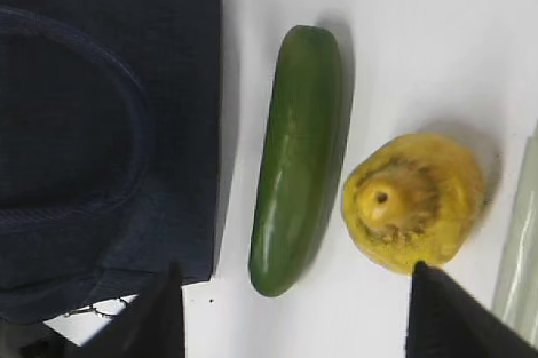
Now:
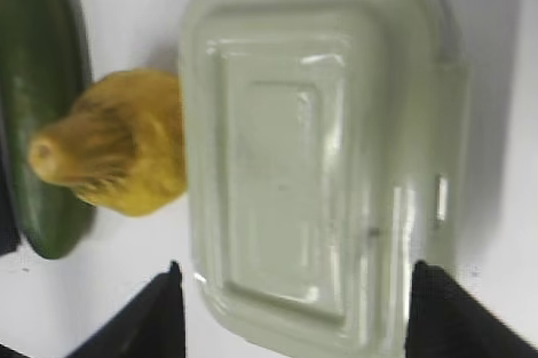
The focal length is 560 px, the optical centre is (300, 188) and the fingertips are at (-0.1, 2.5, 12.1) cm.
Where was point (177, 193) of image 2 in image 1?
[448, 258]
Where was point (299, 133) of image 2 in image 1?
out of view
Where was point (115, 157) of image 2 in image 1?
[425, 213]
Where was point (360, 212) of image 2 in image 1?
out of view
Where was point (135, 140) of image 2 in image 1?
[440, 201]
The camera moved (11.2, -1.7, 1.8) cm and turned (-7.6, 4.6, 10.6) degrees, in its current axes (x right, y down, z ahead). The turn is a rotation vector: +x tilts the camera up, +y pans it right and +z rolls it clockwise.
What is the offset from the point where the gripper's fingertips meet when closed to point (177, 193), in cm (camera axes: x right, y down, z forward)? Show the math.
Match in image 1: (448, 258)
Lens distortion: small
With the camera's turn undone = (448, 258) rotated by (7.6, -4.6, -10.6) degrees = (404, 160)
Parallax in x = 404 - 177 = 227 px
Pixels from centre = 404 - 300 = 104 px
Depth = (focal length * move right - pixels from centre * move ahead) / parallax = (560 * 11.2 - 104 * 1.8) / 227 = (6272 - 187.2) / 227 = 6084.8 / 227 = 26.8 cm
Right of the camera = (x - centre x) * depth / focal length = (177 - 300) * 26.8 / 560 = -5.9 cm
Down from the camera = (y - centre y) * depth / focal length = (193 - 188) * 26.8 / 560 = 0.2 cm
From the fingertips = (right, down, depth) - fingertips = (-5.9, 0.2, 26.8) - (-0.1, 2.5, 12.1) = (-5.8, -2.3, 14.7) cm
Between the fingers? no
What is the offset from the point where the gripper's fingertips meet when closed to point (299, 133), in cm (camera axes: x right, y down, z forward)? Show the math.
Match in image 1: out of view, so can't triangulate
Depth by eye ~ 18.0 cm
Right of the camera = (x - centre x) * depth / focal length = (299 - 300) * 18.0 / 560 = 0.0 cm
Down from the camera = (y - centre y) * depth / focal length = (133 - 188) * 18.0 / 560 = -1.8 cm
From the fingertips = (right, down, depth) - fingertips = (0.0, -1.8, 18.0) - (-0.1, 2.5, 12.1) = (0.1, -4.3, 5.9) cm
Between the fingers? no
